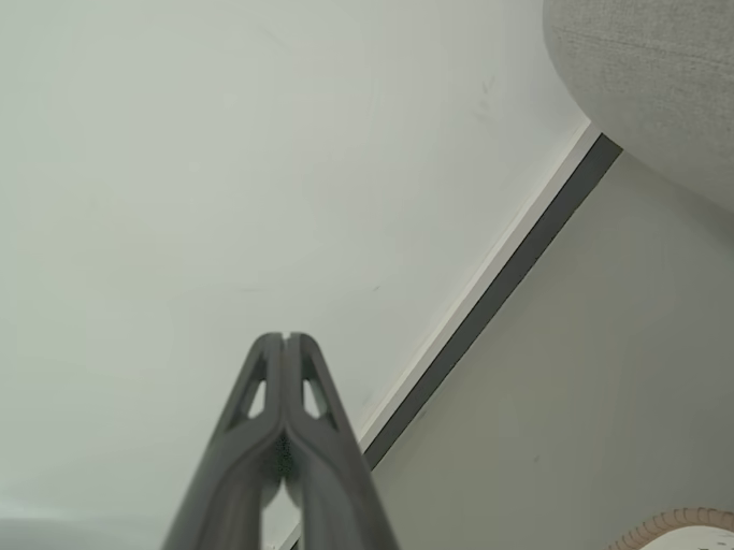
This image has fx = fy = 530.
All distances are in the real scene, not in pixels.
the spot at pixel (271, 313) → the spot at pixel (713, 294) length = 21.1 inches
camera depth of the spot at pixel (653, 391) = 23.3 inches
the spot at pixel (425, 471) distance to camera = 34.3 inches
